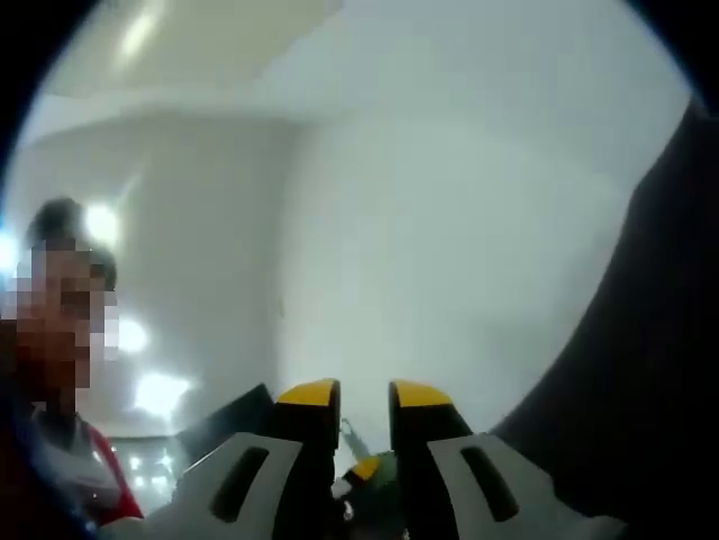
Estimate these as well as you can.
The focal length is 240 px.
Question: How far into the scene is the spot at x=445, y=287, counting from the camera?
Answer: 679 mm

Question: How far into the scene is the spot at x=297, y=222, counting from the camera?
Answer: 1374 mm

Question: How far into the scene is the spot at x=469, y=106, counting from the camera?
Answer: 500 mm

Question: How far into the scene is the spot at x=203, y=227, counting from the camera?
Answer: 1177 mm

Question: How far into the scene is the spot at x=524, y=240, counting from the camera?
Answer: 482 mm

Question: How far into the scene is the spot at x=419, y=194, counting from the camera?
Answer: 713 mm

